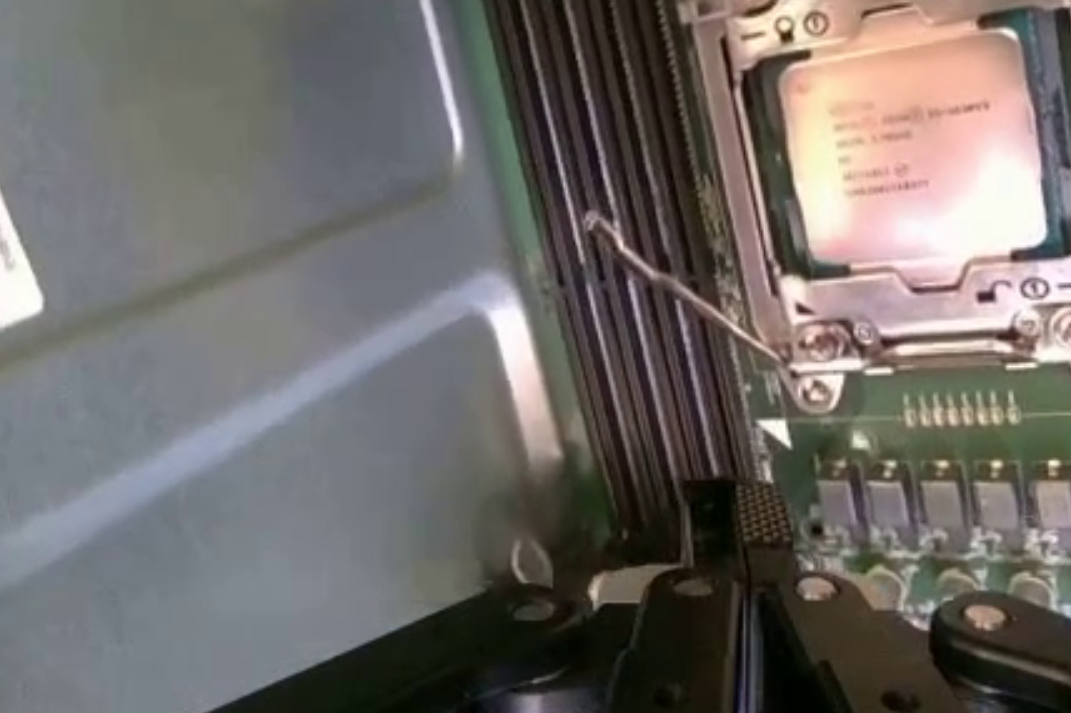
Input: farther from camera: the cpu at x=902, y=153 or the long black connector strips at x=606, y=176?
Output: The long black connector strips
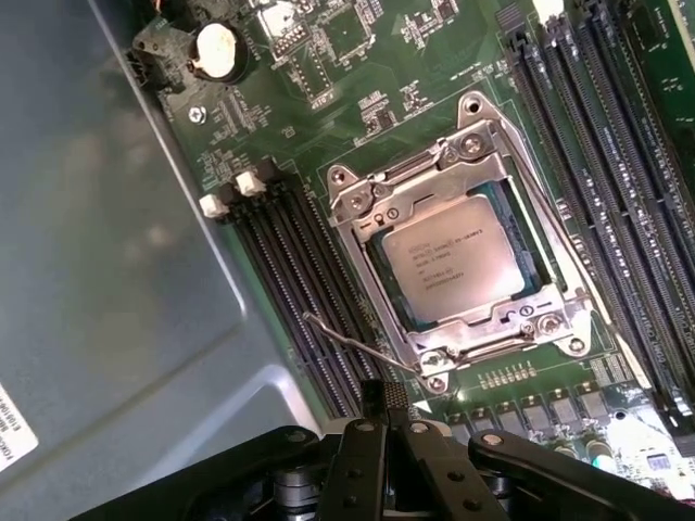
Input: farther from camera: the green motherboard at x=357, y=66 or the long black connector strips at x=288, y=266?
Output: The long black connector strips
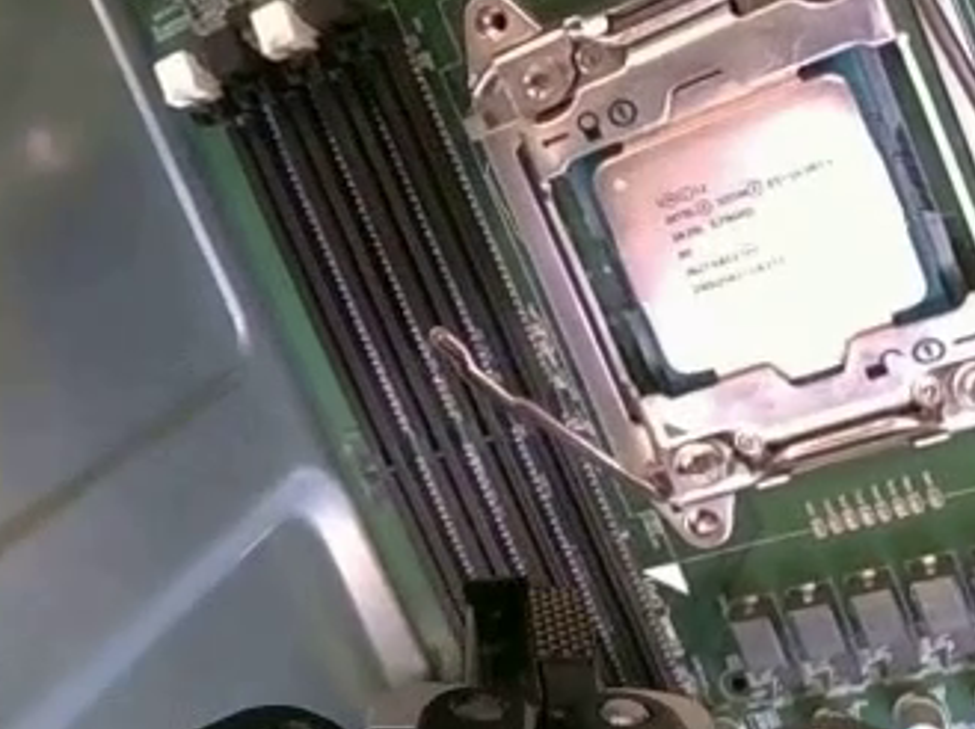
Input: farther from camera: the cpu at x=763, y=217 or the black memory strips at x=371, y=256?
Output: The black memory strips
